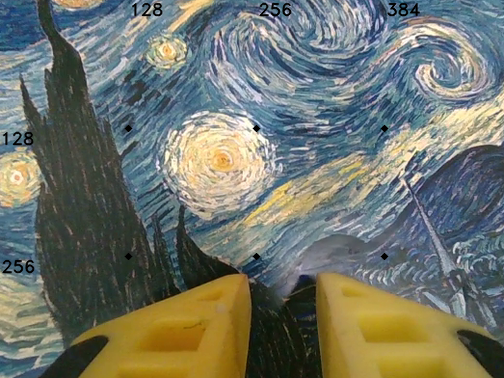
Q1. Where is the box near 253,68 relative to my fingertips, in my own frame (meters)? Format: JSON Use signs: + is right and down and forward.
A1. {"right_m": -0.009, "down_m": -0.045, "forward_m": 0.049}

